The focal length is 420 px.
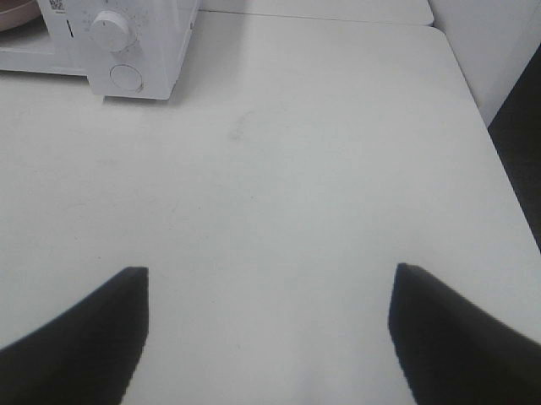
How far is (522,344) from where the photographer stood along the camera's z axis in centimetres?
7.8

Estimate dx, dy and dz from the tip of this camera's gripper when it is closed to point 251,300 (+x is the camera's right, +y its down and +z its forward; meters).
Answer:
(-0.017, 0.070, 0.250)

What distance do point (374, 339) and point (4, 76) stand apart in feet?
1.779

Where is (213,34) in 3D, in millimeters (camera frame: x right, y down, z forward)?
(-86, -228, 636)

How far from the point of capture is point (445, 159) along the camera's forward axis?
1.627 ft

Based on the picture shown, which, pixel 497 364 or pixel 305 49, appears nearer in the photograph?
pixel 497 364

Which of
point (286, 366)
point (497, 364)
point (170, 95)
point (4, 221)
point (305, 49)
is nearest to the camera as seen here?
point (497, 364)

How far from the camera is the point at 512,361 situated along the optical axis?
7.2 cm

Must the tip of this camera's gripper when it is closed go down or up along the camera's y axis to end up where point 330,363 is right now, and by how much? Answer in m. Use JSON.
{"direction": "down", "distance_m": 0.111}

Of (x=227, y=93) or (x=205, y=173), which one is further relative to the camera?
(x=227, y=93)

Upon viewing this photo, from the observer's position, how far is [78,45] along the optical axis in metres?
0.458

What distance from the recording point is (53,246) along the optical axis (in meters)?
0.396

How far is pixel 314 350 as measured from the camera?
34.6cm

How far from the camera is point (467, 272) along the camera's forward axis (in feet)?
1.312

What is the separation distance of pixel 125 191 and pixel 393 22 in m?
0.503

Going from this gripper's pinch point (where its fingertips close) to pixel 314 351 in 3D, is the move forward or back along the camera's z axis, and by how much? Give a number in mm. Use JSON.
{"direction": "forward", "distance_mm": 225}

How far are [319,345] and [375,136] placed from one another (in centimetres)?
26.8

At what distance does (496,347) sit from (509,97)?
0.615 m

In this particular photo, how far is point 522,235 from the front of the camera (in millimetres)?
432

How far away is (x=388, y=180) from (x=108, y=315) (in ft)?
1.360

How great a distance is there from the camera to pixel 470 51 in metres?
0.599

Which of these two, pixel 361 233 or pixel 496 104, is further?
pixel 496 104

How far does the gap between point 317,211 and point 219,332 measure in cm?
15.7

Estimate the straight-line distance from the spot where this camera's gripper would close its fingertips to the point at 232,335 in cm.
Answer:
25.0

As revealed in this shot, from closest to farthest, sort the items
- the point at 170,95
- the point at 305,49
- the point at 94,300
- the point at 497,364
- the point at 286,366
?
the point at 497,364 < the point at 94,300 < the point at 286,366 < the point at 170,95 < the point at 305,49

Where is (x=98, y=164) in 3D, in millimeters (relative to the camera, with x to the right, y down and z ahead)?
(-188, -24, 463)

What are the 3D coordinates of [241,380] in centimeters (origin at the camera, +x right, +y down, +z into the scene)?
(-2.3, 15.1, 32.9)
